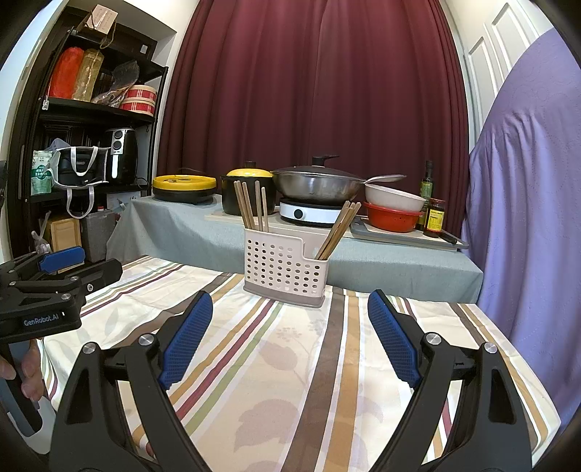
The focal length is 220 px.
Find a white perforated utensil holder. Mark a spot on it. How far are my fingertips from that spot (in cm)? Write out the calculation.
Where the fingertips would meet: pixel (292, 295), depth ≈ 12.9 cm
White perforated utensil holder: pixel (281, 271), depth ≈ 45.8 cm
Forward = object depth − fingertip depth = 45.8 − 12.9 = 32.9 cm
Right of the fingertips ≈ -2.0 cm
Down from the fingertips ≈ 4.0 cm
Straight-line distance = √(forward² + right² + down²) = √(32.9² + (-2.0)² + 4.0²) = 33.2 cm
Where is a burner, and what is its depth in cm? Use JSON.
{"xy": [301, 214], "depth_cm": 66.5}
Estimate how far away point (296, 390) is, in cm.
23.5
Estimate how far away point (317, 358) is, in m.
0.298
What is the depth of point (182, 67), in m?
1.020
